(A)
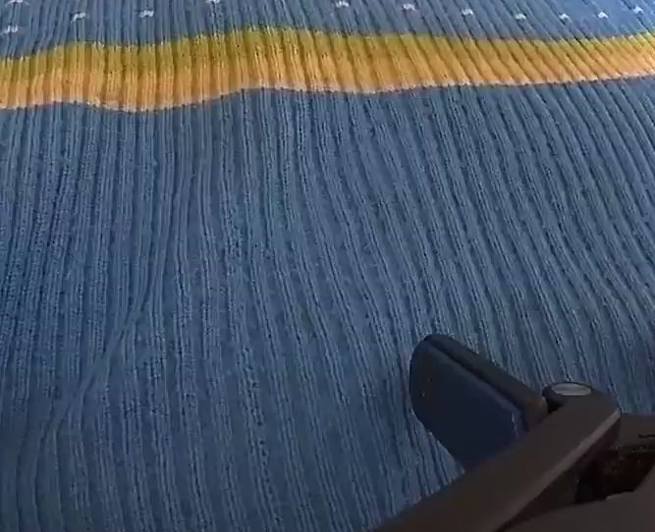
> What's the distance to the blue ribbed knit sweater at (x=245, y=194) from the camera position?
Approximately 182 millimetres
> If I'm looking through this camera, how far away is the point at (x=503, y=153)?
Approximately 208 millimetres
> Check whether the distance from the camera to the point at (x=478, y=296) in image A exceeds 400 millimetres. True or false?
False
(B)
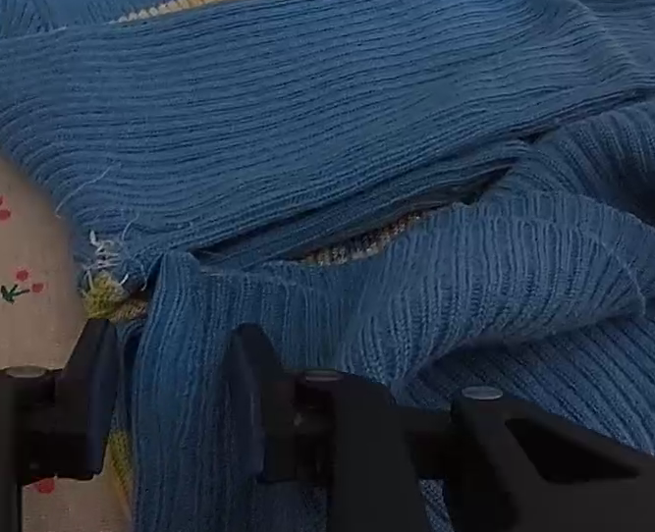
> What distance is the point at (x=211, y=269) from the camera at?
Approximately 169 millimetres
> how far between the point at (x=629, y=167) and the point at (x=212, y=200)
Approximately 123 millimetres
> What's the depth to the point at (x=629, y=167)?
Approximately 206 millimetres
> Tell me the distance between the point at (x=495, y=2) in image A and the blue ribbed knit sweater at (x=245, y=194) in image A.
Approximately 127 millimetres
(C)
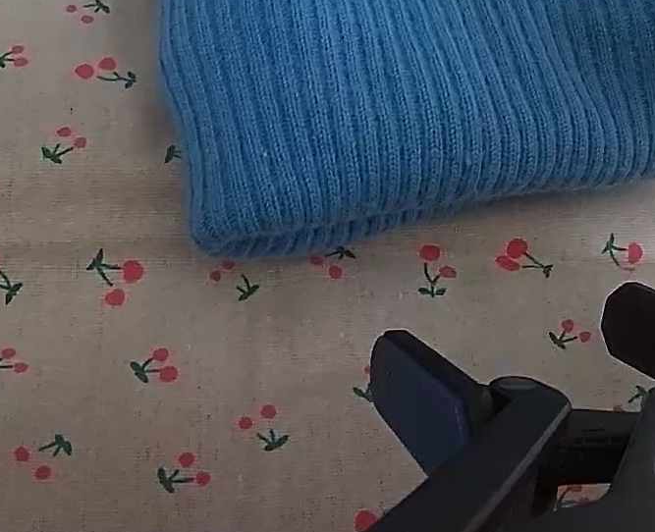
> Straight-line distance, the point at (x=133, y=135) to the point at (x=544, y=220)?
Approximately 128 millimetres
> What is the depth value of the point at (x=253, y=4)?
Approximately 176 millimetres
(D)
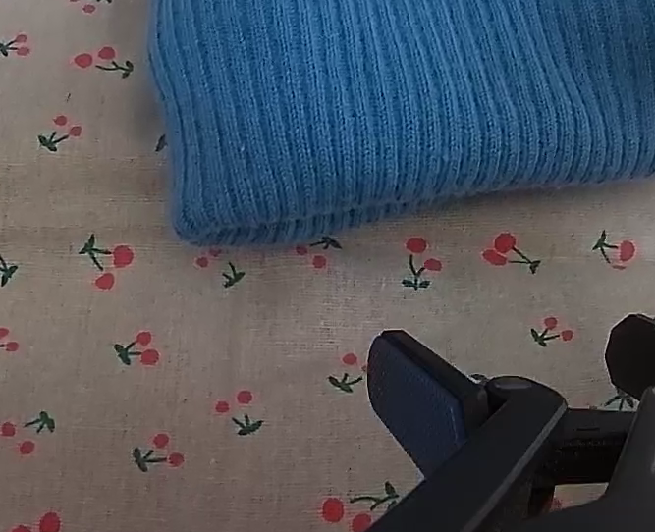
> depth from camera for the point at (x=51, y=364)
Approximately 186 millimetres
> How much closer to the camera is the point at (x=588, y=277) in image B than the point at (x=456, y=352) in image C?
28 millimetres
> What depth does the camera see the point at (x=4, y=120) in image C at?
Approximately 200 millimetres
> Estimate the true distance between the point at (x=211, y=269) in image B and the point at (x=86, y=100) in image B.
Approximately 74 millimetres
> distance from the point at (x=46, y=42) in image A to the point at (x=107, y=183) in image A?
Approximately 54 millimetres
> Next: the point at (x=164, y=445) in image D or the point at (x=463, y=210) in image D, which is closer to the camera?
The point at (x=164, y=445) in image D
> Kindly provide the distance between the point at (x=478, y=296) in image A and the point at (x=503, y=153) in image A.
Approximately 49 millimetres
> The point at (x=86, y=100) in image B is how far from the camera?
Approximately 203 millimetres
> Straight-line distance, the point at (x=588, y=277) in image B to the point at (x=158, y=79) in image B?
Approximately 135 millimetres
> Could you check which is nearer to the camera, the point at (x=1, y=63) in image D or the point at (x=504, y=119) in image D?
The point at (x=504, y=119) in image D
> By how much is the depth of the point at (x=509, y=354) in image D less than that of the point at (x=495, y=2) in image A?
44 millimetres
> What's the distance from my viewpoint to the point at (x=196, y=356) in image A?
Approximately 161 millimetres
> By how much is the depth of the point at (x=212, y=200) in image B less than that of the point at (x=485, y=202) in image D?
33 millimetres
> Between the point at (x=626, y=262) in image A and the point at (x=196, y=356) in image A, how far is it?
Approximately 121 millimetres
